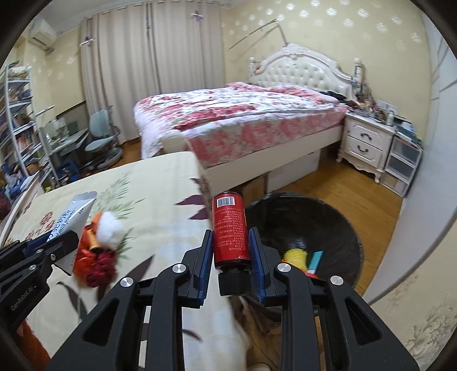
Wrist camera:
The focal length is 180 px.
Measured across, the red bottle at pixel <232, 259> comes to 2.1 cm.
